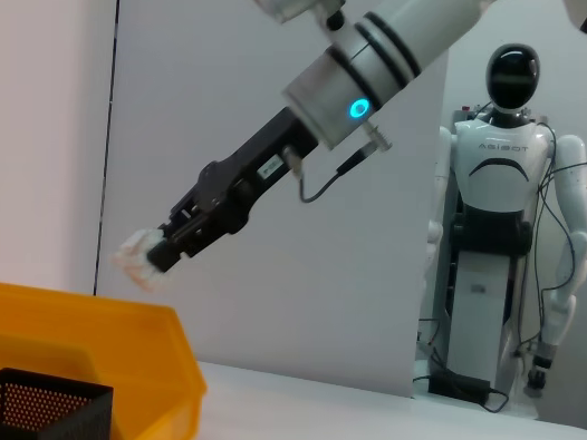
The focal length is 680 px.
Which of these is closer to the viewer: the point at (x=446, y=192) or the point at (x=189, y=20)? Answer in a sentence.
The nearer one is the point at (x=189, y=20).

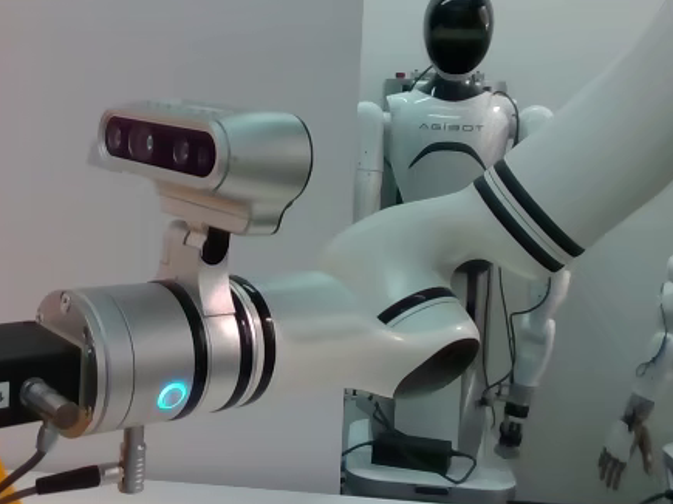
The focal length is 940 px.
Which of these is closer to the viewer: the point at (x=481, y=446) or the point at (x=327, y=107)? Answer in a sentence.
The nearer one is the point at (x=327, y=107).

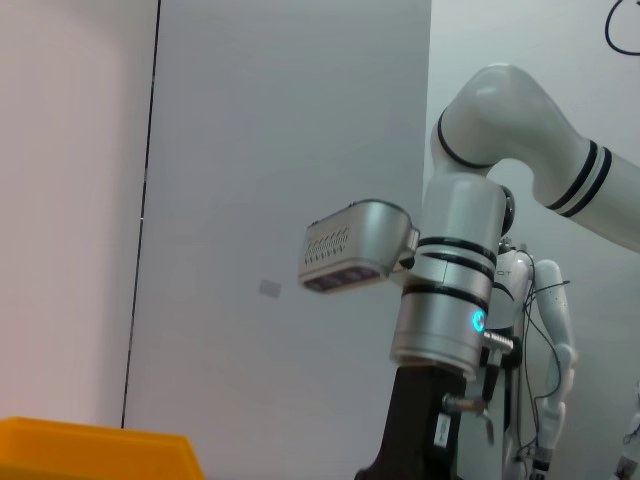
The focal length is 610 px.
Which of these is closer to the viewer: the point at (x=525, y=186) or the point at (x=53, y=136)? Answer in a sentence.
The nearer one is the point at (x=53, y=136).

